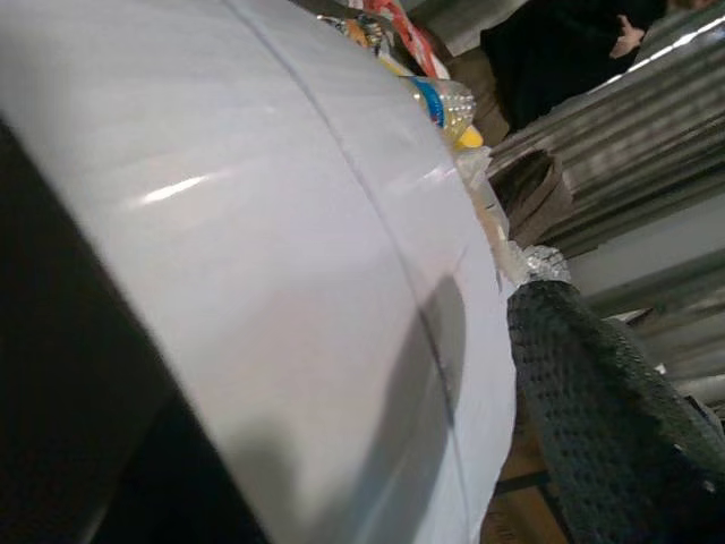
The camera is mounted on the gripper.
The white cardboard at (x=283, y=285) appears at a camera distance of 2.5 inches.
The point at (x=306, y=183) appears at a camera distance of 2.9 inches.
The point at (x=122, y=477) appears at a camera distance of 2.4 inches.
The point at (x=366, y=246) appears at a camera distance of 3.1 inches.
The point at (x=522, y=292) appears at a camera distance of 3.6 inches.
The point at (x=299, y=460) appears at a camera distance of 2.4 inches.
